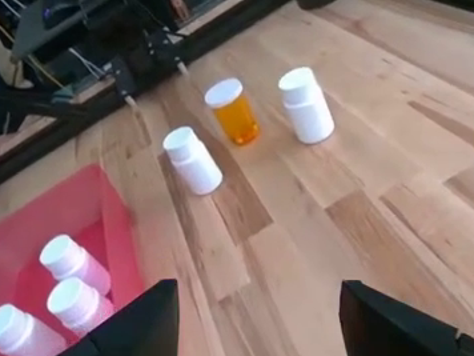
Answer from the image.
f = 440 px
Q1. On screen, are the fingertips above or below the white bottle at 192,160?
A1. In the picture, the fingertips are below the white bottle at 192,160.

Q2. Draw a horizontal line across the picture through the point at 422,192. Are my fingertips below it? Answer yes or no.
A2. Yes.

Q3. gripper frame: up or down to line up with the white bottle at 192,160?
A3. It's down.

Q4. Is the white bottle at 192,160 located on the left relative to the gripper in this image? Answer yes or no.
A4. Yes

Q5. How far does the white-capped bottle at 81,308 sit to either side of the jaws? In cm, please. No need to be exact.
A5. Close to 13 cm to the left.

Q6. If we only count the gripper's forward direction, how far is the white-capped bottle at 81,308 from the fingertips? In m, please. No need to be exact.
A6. 0.22 m along the approach axis.

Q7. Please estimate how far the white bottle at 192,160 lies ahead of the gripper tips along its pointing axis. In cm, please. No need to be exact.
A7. Something like 36 cm.

